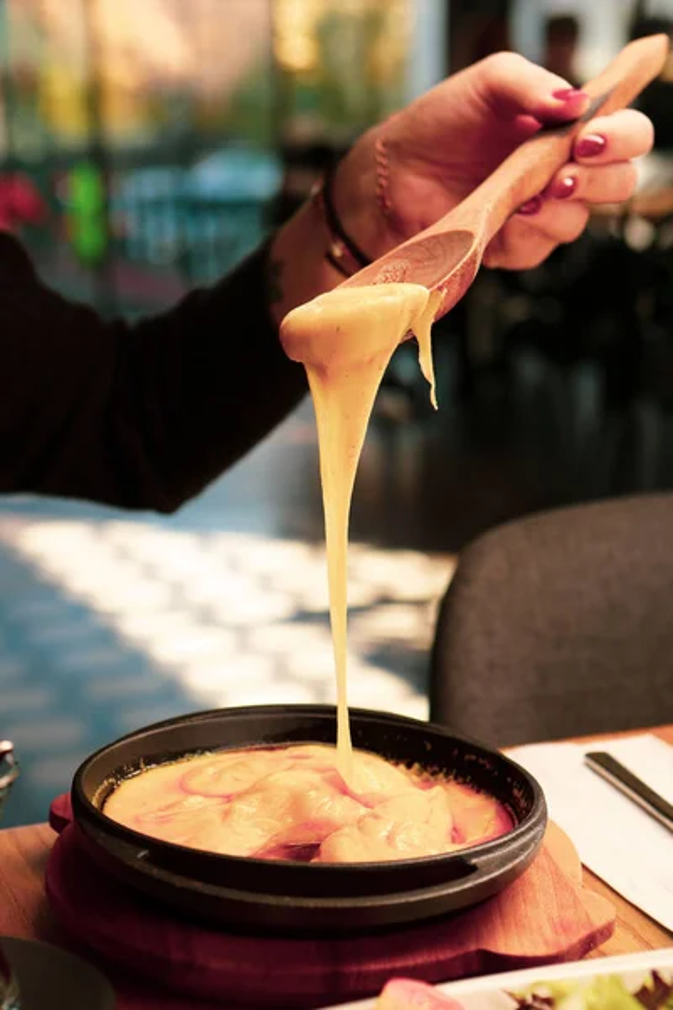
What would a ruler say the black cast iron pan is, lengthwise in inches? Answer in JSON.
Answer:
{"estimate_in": 6.5}
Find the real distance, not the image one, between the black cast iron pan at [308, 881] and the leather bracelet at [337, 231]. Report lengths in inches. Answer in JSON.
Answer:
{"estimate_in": 17.4}
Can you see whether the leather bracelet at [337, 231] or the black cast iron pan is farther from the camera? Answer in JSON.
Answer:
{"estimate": "leather bracelet"}
